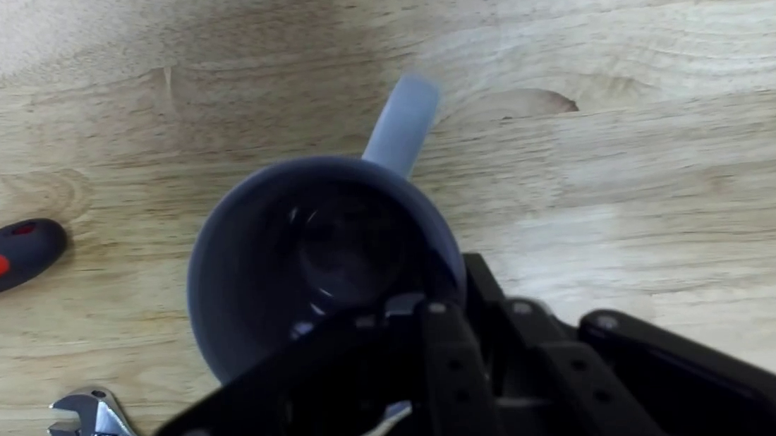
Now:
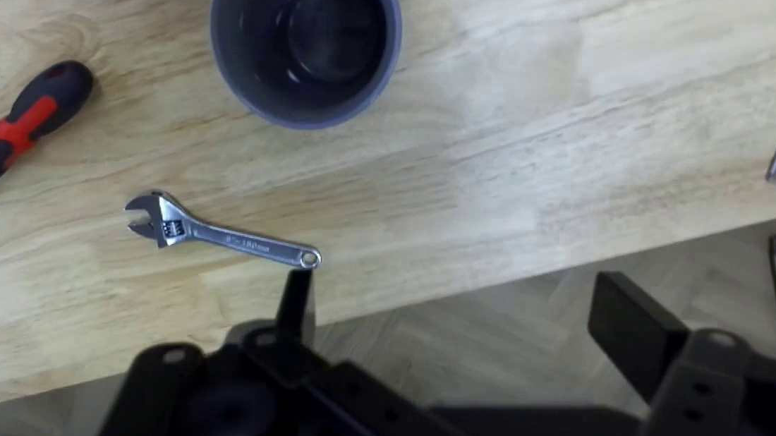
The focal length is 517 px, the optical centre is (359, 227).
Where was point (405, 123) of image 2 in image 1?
hidden
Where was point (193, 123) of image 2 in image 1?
[170, 315]
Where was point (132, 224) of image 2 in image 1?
[55, 427]
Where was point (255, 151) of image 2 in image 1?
hidden
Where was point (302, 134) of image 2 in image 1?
hidden
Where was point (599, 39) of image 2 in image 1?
[675, 320]
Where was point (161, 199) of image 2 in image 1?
[102, 403]
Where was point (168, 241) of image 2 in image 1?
out of view
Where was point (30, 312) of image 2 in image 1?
out of view
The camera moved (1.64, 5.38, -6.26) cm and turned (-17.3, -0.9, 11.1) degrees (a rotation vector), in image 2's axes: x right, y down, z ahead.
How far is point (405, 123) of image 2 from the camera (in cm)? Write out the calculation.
Same point in image 1: hidden, so can't triangulate
Depth by eye ~ 36.0 cm
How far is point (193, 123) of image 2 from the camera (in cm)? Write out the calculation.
Same point in image 1: (170, 315)
Lens distortion: small
With the camera's turn undone = (170, 315) rotated by (17.3, 0.9, -11.1) degrees = (187, 192)
Disparity in y = 192 - 123 = 69 px
Pixels from centre = 192 - 227 = -35 px
Depth = (focal length * move down - pixels from centre * move ahead) / disparity = (517 * 5.38 - (-35) * (-6.26)) / 69 = (2781.46 - 219.1) / 69 = 2562.36 / 69 = 37.1 cm
